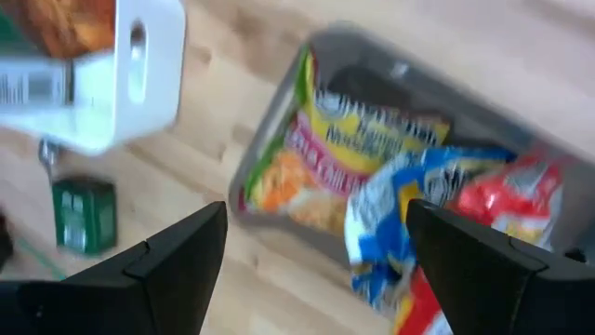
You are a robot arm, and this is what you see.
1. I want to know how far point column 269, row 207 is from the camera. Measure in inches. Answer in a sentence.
It's about 7.5 inches away.
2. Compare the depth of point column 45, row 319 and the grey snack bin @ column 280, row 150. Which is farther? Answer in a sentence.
The grey snack bin @ column 280, row 150 is farther.
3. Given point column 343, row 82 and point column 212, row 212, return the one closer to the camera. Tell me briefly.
Looks like point column 212, row 212.
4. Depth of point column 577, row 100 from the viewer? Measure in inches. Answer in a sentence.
Point column 577, row 100 sits about 7.9 inches away.
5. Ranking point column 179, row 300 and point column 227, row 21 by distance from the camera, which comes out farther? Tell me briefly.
Looks like point column 227, row 21.
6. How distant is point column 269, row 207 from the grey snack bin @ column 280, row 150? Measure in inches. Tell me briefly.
About 1.5 inches apart.
